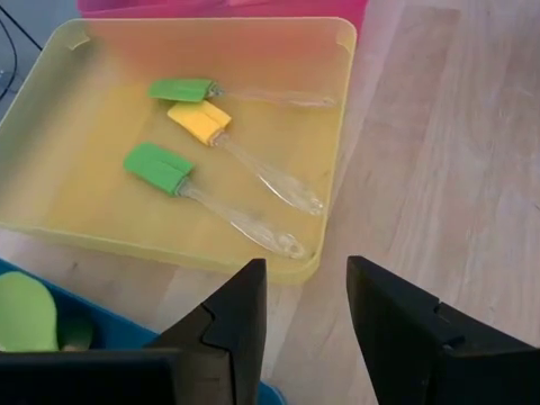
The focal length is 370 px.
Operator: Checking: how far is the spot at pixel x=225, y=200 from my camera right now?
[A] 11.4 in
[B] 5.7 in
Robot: A
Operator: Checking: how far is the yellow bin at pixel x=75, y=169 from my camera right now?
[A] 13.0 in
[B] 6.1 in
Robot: A
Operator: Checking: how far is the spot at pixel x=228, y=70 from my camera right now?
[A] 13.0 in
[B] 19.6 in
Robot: A
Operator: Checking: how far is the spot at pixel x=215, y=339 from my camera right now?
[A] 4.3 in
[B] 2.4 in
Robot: B
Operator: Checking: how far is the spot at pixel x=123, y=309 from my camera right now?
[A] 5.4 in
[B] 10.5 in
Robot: B
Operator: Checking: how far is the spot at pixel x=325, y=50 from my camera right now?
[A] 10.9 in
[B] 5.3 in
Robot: A
